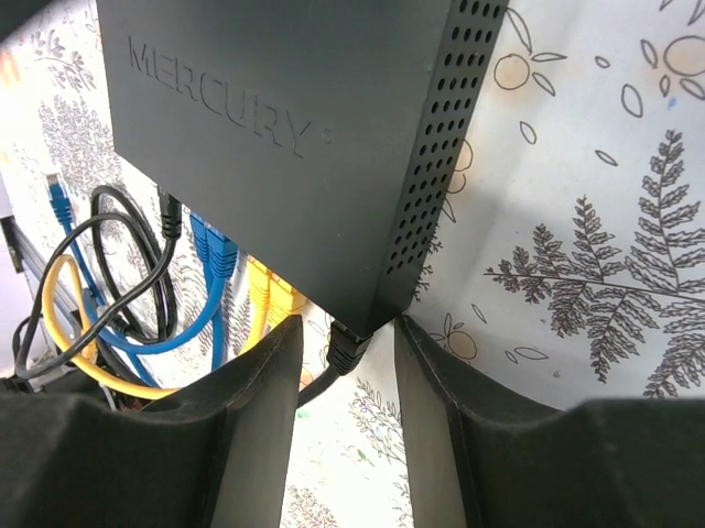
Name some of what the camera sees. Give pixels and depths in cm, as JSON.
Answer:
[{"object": "black plug", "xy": [347, 350], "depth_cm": 15.3}, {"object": "switch", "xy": [299, 144], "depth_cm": 12.1}]

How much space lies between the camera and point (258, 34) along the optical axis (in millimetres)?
117

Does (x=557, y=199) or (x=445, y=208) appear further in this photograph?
(x=445, y=208)

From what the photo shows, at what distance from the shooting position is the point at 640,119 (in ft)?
0.29

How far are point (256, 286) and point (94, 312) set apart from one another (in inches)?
10.75

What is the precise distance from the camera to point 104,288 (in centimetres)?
37.6

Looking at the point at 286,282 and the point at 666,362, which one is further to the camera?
the point at 286,282

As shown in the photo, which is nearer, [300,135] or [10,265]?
[300,135]

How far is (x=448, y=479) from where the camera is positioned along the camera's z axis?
0.215 ft

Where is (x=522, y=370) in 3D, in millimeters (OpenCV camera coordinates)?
(50, 30, 126)

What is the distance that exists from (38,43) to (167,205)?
0.648 feet

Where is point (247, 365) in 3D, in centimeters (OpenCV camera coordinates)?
(-2.3, 2.1, 9.6)

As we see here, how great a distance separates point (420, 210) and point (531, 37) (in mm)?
47

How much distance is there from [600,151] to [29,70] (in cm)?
40.4

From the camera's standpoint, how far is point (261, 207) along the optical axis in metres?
0.14

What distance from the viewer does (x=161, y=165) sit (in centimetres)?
17.6

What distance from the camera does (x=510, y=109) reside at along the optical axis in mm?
104

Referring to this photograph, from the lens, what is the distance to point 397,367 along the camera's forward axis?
0.14 metres
